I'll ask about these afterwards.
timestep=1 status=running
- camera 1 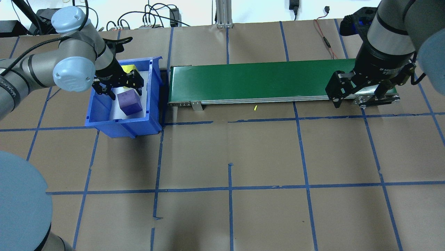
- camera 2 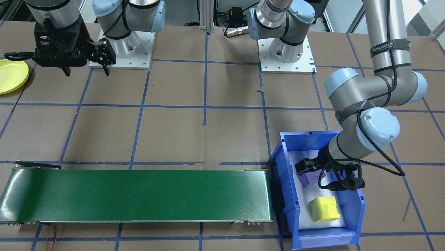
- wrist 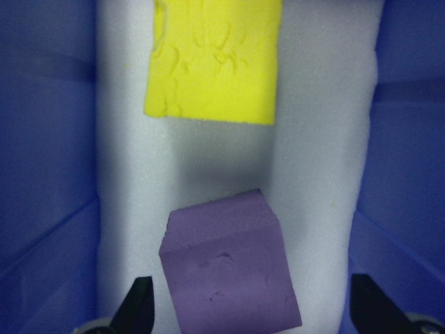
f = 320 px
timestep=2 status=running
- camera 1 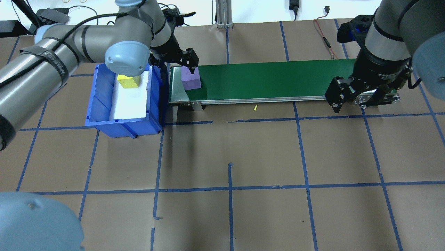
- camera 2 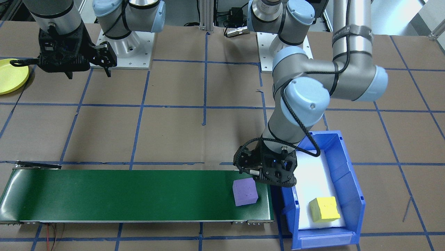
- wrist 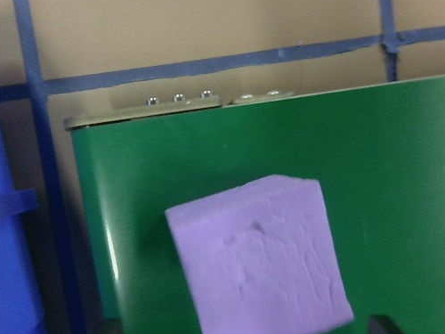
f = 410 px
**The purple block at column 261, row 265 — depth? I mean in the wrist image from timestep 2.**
16.2 cm

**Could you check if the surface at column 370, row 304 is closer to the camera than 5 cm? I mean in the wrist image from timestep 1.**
No

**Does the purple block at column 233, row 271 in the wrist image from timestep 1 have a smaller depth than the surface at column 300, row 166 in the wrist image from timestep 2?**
Yes

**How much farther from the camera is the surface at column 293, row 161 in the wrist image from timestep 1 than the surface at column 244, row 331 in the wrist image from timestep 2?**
5.2 cm

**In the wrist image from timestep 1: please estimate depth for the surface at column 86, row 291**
20.6 cm

